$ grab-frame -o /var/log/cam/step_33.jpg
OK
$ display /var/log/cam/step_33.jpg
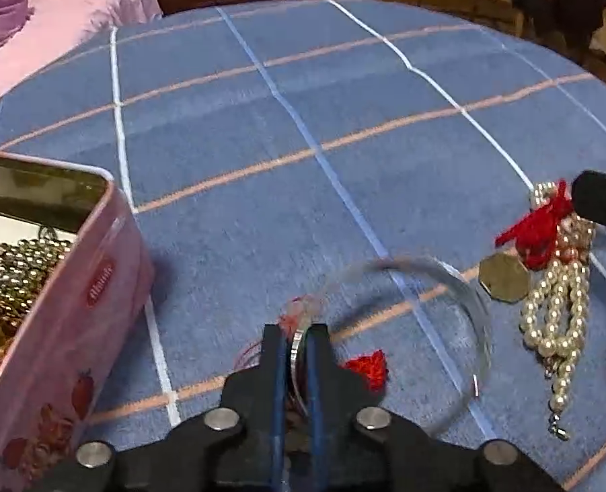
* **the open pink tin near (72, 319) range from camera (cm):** 10.6
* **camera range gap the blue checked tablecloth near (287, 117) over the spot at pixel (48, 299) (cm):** 11.6
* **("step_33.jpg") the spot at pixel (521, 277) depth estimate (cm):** 15.0
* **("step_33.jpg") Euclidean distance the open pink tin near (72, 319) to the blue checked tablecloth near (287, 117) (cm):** 15.0
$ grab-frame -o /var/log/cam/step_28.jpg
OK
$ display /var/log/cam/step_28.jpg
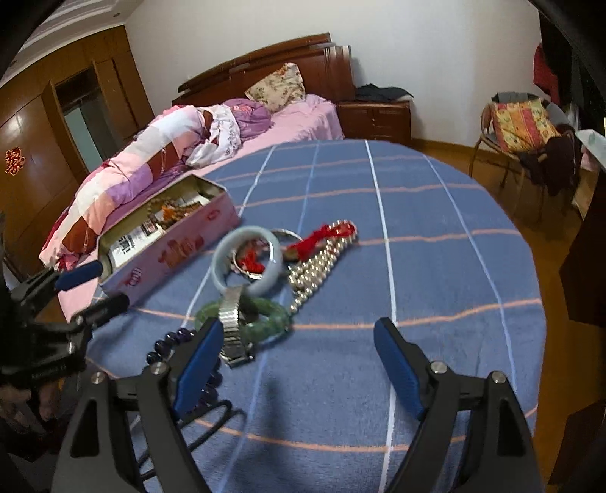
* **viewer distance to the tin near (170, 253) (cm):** 24.2
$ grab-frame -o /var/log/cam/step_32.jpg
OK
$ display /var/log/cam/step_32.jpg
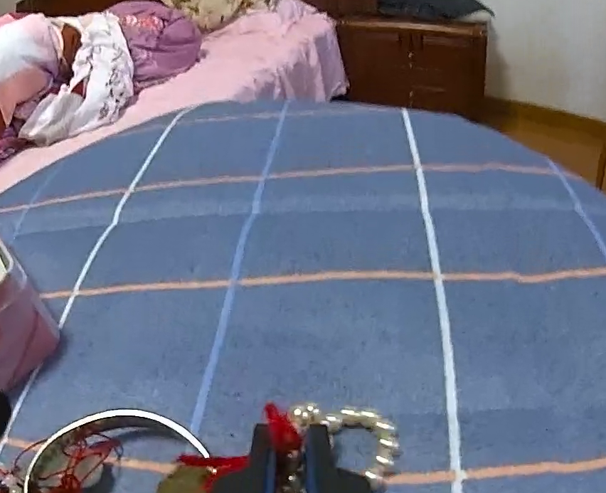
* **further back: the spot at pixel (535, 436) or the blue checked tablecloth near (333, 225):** blue checked tablecloth near (333, 225)
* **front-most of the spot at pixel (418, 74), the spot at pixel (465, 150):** spot at pixel (465, 150)
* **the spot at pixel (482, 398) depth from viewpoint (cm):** 13.8
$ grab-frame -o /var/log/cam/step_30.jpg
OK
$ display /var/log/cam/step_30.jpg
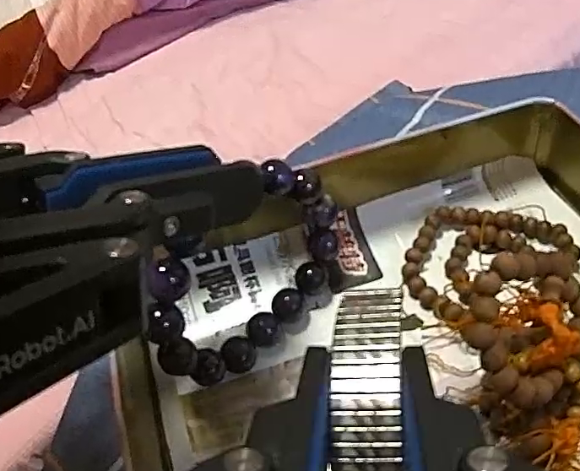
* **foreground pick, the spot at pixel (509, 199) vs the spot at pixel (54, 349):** spot at pixel (54, 349)
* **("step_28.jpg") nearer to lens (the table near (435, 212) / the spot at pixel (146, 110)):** table near (435, 212)
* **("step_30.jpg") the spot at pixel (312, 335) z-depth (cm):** 19.6
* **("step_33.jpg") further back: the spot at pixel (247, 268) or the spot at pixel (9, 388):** spot at pixel (247, 268)
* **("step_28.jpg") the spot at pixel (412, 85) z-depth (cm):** 128.5
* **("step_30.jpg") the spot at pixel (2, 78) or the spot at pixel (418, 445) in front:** spot at pixel (418, 445)
